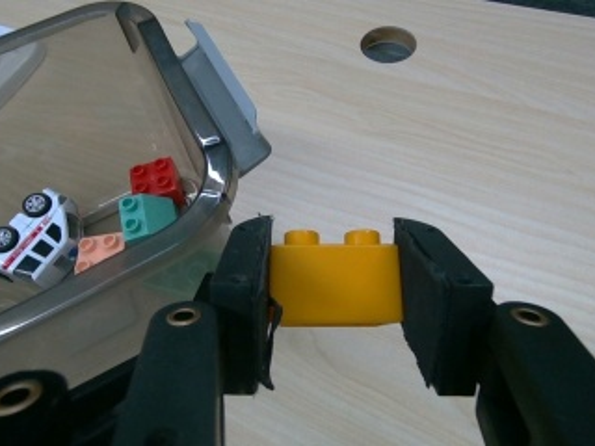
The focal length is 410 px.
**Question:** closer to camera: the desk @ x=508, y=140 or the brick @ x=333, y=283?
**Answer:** the brick

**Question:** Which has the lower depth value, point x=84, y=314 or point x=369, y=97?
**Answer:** point x=84, y=314

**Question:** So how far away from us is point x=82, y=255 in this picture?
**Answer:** about 26.4 centimeters

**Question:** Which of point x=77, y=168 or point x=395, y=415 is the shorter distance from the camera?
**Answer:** point x=395, y=415

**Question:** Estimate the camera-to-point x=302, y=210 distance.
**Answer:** about 29.0 centimeters

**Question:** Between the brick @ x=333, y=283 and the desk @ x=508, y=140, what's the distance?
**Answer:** about 26.8 centimeters

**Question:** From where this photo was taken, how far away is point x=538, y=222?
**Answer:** about 26.8 centimeters

